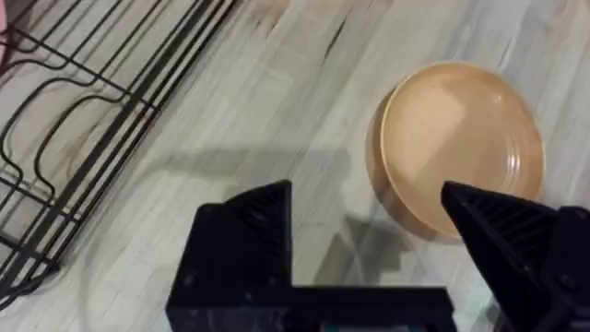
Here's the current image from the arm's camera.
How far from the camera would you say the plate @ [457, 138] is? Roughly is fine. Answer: 0.35 meters
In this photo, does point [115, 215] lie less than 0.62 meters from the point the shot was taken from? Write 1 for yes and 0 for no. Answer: 1
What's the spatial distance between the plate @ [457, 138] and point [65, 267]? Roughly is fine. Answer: 0.38 meters
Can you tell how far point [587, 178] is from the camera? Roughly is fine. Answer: 0.37 meters
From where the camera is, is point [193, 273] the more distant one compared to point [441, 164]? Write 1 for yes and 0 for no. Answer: 0
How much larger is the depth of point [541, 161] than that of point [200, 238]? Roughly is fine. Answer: 0.20 meters
